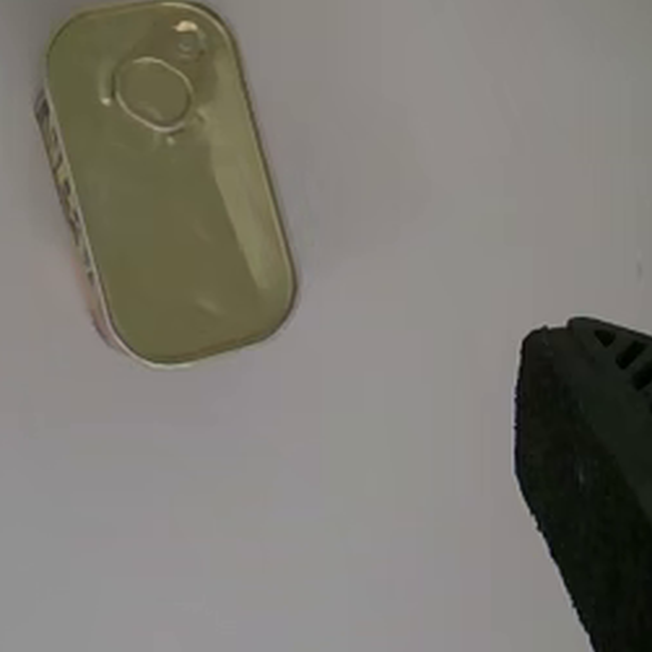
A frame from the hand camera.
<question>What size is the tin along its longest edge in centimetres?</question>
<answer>Somewhere around 9.9 cm.</answer>
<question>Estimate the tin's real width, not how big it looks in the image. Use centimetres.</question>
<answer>Something like 5.8 cm.</answer>
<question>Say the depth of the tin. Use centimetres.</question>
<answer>28.2 cm.</answer>
